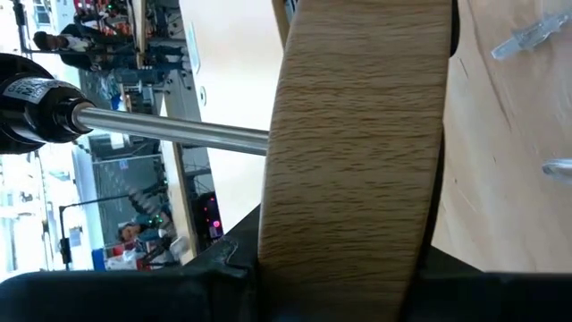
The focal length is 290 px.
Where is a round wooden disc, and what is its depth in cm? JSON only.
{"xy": [356, 130], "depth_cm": 6.2}
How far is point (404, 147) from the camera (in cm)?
6.1
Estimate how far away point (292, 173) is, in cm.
6.2
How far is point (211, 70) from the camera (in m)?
1.063
